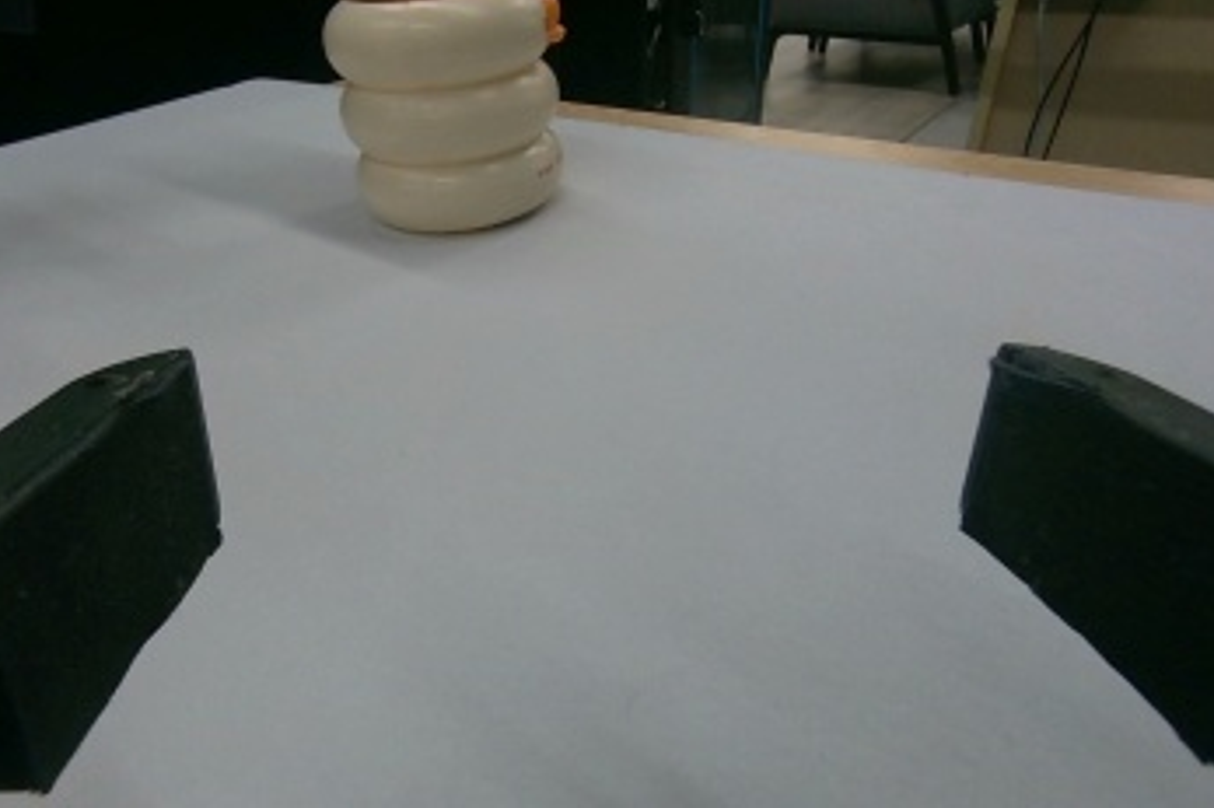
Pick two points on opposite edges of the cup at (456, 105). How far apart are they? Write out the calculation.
Real size ≈ 9.7 cm
Opposite edges: (345, 126), (555, 87)
Size in pixels = √((555 - 345)² + (126 - 87)²) = 214 px
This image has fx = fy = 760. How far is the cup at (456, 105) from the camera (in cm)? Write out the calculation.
Depth = focal length × real size / size in pixels = 760 × 9.7 / 214 = 34.4 cm
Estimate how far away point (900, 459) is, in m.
0.20
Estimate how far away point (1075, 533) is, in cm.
7.5
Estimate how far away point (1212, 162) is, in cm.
114.9
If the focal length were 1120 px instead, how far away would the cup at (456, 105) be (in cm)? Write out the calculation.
Depth = focal length × real size / size in pixels = 1120 × 9.7 / 214 = 50.8 cm
